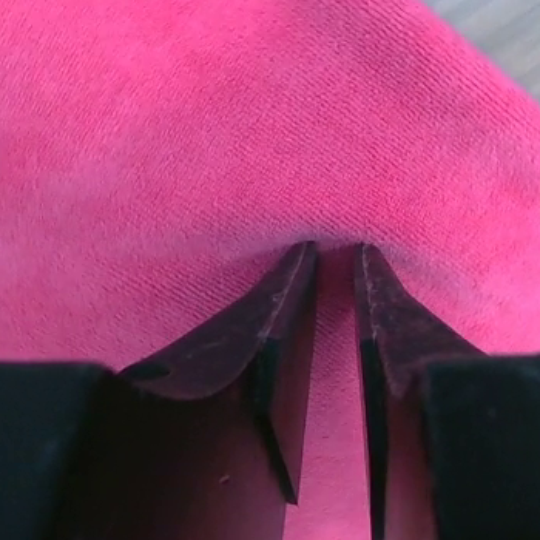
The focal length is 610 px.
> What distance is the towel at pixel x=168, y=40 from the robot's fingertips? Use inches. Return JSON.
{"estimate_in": 2.5}
